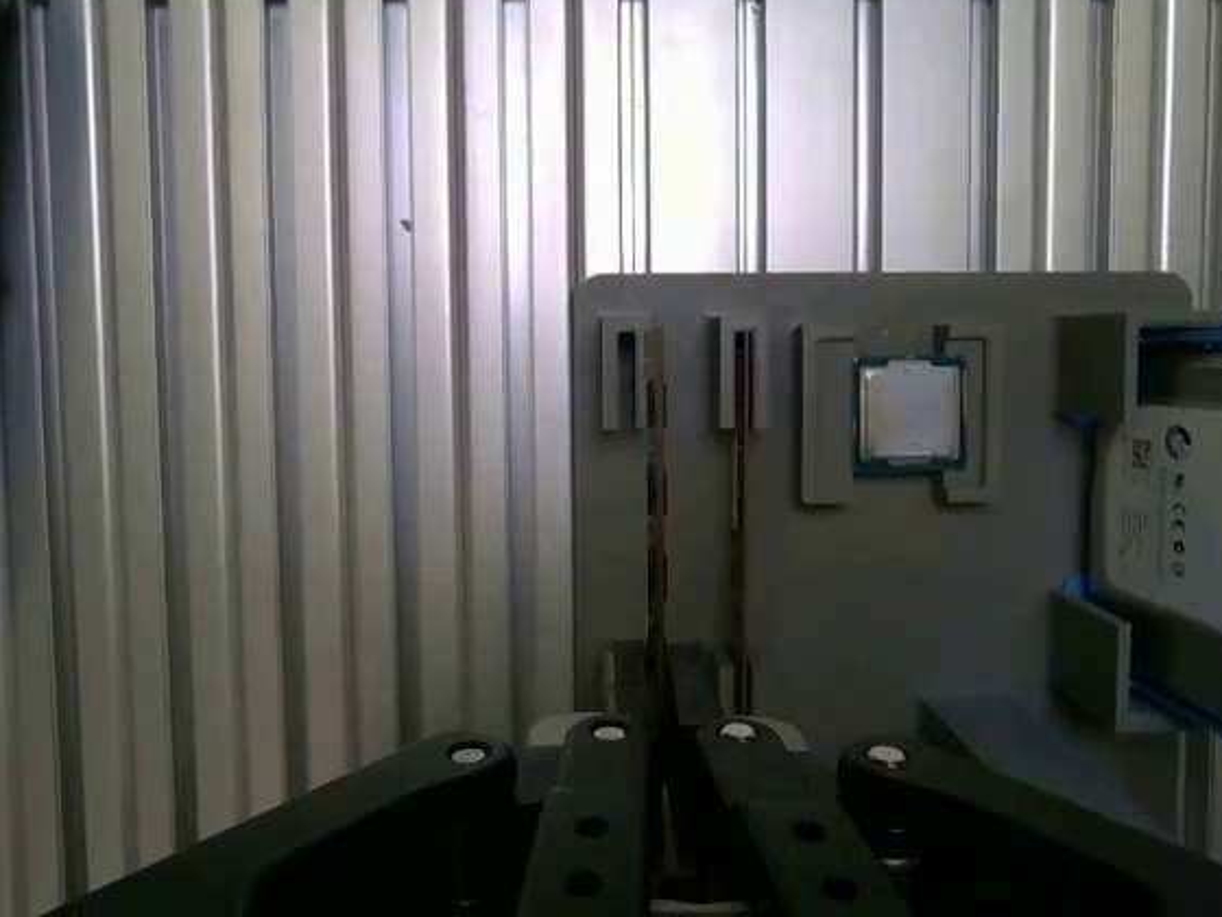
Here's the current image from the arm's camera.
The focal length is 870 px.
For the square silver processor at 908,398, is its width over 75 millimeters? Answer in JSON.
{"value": false}
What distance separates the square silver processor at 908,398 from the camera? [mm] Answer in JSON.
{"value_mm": 274}
